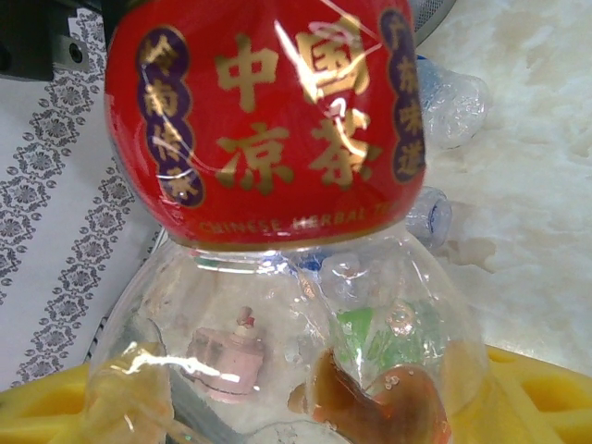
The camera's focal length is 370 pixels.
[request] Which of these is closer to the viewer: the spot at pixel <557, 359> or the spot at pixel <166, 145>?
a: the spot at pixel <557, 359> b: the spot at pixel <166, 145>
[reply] b
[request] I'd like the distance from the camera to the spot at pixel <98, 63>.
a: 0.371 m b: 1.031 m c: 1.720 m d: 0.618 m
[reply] d
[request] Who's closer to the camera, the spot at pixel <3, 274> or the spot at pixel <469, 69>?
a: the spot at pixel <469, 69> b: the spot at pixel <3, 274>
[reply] a
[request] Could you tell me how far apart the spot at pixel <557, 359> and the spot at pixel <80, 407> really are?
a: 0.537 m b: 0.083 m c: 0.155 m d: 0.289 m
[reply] d
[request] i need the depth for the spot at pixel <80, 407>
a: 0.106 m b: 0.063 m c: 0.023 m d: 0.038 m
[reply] b
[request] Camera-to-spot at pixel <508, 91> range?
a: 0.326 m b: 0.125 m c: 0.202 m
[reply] a
